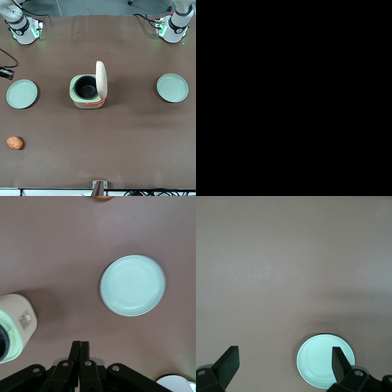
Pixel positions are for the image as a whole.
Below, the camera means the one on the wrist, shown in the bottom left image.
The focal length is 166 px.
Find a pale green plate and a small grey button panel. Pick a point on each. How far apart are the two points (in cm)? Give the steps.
Pale green plate: pixel (132, 285), depth ~ 54.0 cm
Small grey button panel: pixel (26, 320), depth ~ 49.5 cm
Offset across the image ~ 34.5 cm
Depth offset = 54.0 - 49.5 = 4.5 cm
Total distance = sqrt(offset across the image**2 + depth offset**2) = sqrt(34.5**2 + 4.5**2) = 34.8 cm
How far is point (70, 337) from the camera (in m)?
0.608
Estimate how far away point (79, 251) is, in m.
0.523
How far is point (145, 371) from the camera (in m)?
0.642
